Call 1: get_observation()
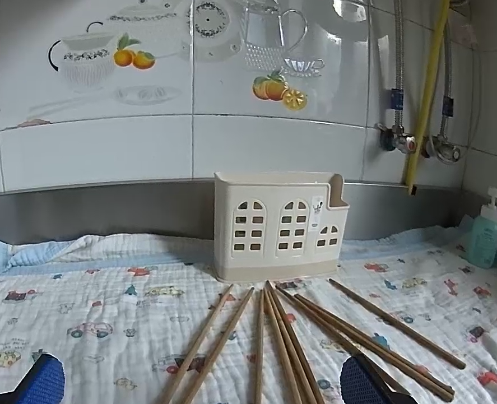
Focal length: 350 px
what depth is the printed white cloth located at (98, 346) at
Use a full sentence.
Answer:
The printed white cloth located at (98, 346) sits about 306 millimeters away.
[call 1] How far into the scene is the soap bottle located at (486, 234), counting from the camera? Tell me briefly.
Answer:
569 millimeters or so.
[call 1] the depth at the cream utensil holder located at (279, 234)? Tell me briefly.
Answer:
About 462 millimeters from the camera.
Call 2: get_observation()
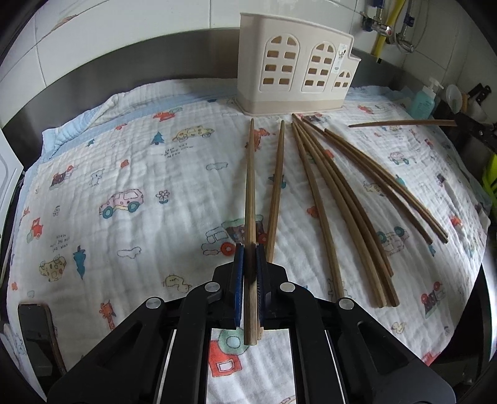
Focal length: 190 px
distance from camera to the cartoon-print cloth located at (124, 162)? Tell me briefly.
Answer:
About 180 millimeters.
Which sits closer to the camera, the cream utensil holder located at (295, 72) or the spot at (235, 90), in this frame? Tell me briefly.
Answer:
The cream utensil holder located at (295, 72) is nearer.
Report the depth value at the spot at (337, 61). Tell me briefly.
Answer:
The spot at (337, 61) sits about 196 millimeters away.
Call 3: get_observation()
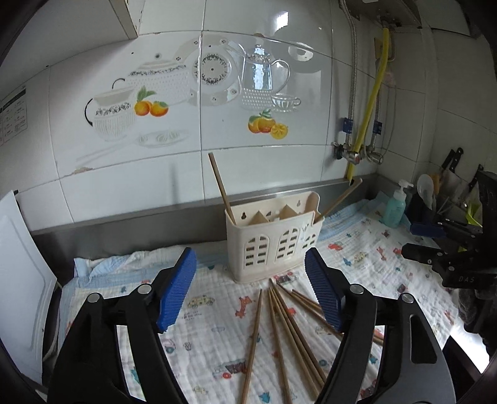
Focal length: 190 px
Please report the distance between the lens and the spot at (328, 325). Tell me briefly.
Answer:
The spot at (328, 325) sits about 258 millimeters away.
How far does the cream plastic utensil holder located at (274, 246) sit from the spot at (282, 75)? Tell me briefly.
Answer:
Best guess: 352 millimeters.
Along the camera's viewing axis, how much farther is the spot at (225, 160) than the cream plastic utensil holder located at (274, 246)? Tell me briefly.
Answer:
68 millimeters, approximately.
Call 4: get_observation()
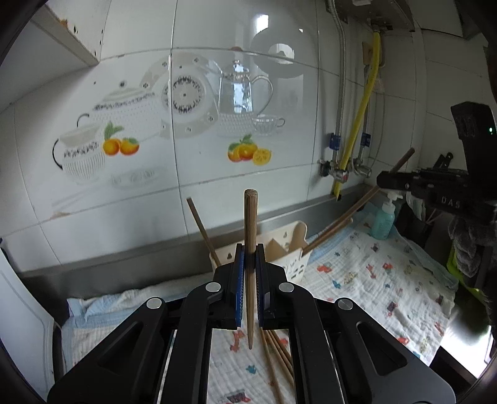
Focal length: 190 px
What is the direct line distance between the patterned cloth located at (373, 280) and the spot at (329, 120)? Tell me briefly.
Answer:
They're about 429 millimeters apart.
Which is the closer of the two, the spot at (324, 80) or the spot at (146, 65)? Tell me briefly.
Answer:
It's the spot at (146, 65).
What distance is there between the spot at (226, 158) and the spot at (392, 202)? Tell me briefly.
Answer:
~562 millimeters
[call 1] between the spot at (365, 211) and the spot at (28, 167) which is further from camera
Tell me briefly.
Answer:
The spot at (365, 211) is the farther one.
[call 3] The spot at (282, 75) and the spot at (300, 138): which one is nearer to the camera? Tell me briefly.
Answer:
The closer one is the spot at (282, 75).
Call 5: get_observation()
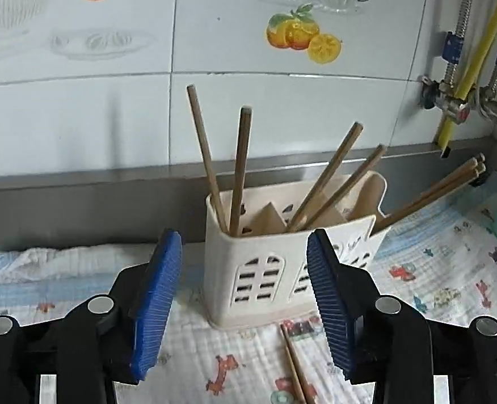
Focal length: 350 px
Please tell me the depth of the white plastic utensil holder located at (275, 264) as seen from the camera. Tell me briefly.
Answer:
The depth is 305 millimeters.
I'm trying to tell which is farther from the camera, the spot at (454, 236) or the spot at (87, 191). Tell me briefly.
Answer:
The spot at (454, 236) is farther.
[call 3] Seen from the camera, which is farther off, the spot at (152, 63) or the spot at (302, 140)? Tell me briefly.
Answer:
That would be the spot at (302, 140).
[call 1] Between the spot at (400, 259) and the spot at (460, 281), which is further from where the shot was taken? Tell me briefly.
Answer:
Looks like the spot at (400, 259).
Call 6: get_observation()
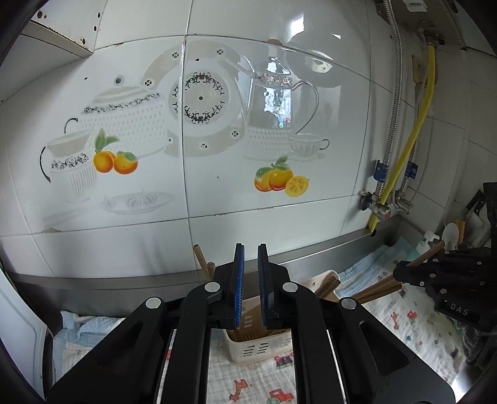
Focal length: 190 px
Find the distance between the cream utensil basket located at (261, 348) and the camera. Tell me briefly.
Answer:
Estimated at 214 millimeters.
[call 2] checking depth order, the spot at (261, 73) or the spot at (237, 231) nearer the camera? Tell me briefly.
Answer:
The spot at (237, 231), I think.
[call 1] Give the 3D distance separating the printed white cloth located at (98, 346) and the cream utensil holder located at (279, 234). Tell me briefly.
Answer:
Close to 269 millimeters.
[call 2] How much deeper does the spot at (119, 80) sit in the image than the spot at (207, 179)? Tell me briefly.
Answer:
Around 37 millimeters deeper.
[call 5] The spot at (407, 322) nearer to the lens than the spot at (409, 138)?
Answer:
Yes
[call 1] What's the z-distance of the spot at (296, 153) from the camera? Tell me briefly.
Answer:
Estimated at 612 millimeters.
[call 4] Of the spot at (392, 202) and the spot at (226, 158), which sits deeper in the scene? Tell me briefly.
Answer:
It's the spot at (392, 202).
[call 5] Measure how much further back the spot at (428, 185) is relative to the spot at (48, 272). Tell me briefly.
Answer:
214 millimeters farther.
